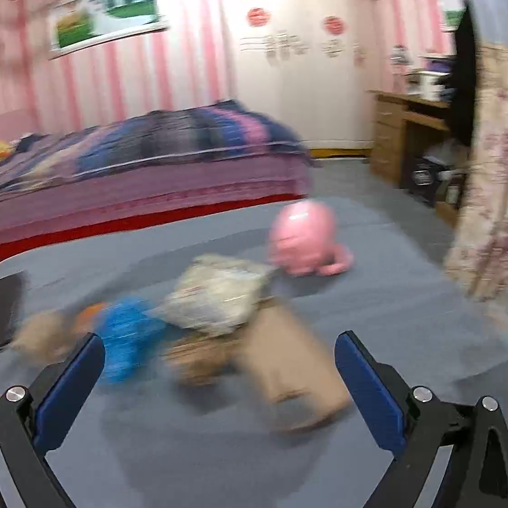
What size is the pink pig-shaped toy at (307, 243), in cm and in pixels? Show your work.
Physical size ≈ 9.4 cm
Edges: (294, 203), (317, 274)
Size in pixels = √((317 − 294)² + (274 − 203)²) = 75 px
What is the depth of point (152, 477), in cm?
16.1
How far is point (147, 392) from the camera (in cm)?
22.8
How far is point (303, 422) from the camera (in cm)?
18.6
